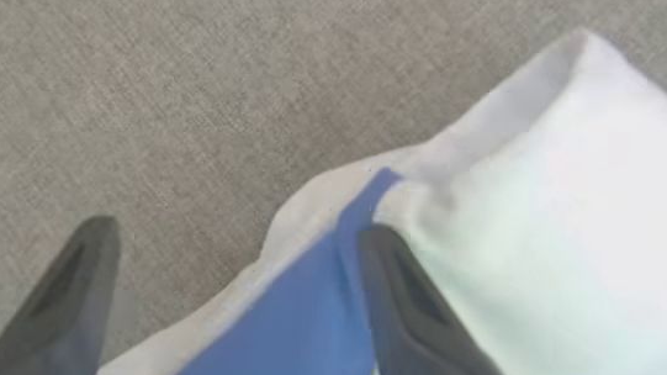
**Could you estimate how far the spot at (84,32) is from the camera (cm)?**
about 17.0 centimetres

**How far does the camera sit from the spot at (181,59) (cm)?**
about 16.9 centimetres

**nearer the camera? the spot at (27,362) or the spot at (661,14)**
the spot at (27,362)

**What is the depth value of the spot at (106,183) (cm)?**
about 16.9 centimetres

**I'd like the distance from the camera to the spot at (342,123). Answer in cm.**
about 16.8 centimetres

**How far away does the spot at (218,195) sit from the point where this was shot (cm)?**
about 16.6 centimetres

**The spot at (106,183) from the spot at (661,14), distance (cm)?**
about 15.7 centimetres

